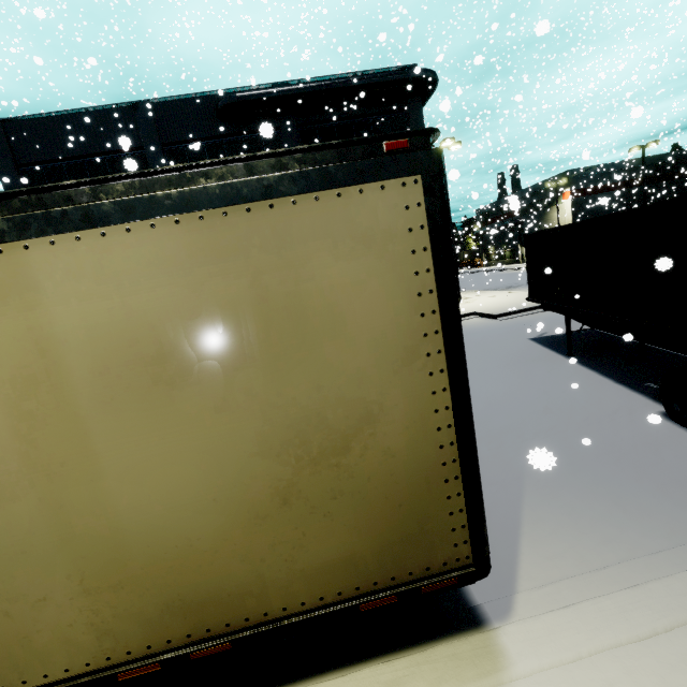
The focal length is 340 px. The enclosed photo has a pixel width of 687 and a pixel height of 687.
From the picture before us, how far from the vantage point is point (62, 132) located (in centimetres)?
1948

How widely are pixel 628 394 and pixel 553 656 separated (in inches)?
244

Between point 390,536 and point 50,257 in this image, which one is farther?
point 390,536

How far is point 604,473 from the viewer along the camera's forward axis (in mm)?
4836

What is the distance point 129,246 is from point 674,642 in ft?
14.9

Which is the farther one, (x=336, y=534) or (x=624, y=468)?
(x=624, y=468)

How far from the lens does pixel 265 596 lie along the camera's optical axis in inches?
85.1

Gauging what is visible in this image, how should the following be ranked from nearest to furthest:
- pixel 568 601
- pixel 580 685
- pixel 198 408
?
pixel 198 408
pixel 580 685
pixel 568 601

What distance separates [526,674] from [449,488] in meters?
1.67

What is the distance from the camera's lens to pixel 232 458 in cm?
199

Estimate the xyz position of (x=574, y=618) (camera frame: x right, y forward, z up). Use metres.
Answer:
(1.89, 2.81, -2.25)

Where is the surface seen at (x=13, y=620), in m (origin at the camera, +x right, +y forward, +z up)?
(-1.90, 1.98, -1.60)

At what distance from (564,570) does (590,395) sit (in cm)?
487

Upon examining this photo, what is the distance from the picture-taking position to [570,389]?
304 inches

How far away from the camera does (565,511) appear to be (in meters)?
4.32

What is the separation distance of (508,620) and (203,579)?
2.76 metres

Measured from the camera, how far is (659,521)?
154 inches

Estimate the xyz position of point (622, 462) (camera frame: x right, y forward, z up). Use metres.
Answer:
(4.06, 5.00, -1.73)

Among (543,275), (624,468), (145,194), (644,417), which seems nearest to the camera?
(145,194)

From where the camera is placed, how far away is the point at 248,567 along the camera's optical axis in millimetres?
2113

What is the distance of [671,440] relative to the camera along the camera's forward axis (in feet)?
17.3

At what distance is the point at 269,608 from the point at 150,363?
171 centimetres

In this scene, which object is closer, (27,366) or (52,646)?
(27,366)
